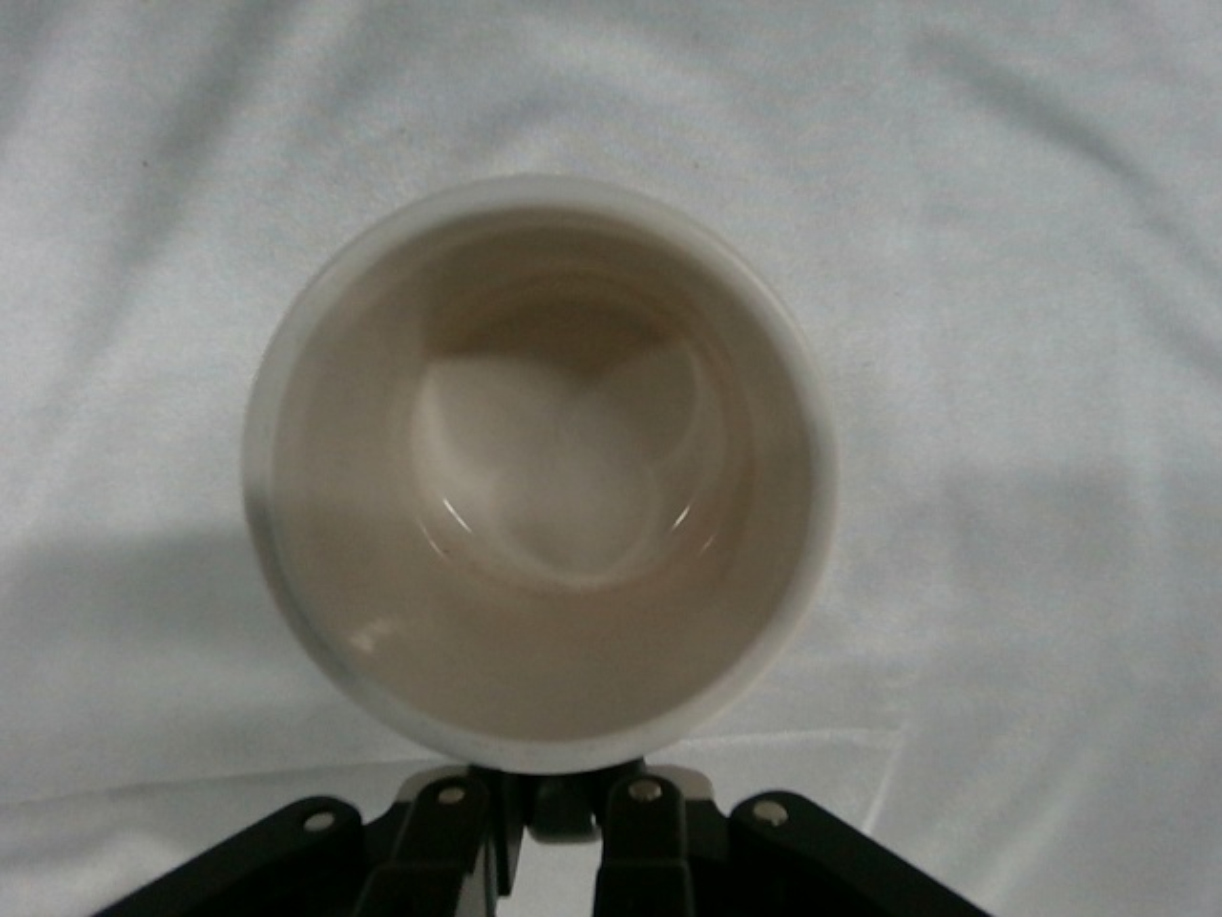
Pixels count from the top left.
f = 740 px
1. If the camera's axes are x forward, y left, z up, what are the coordinates of the white mug relative to the camera, in millimetres?
(187, 19, 1)
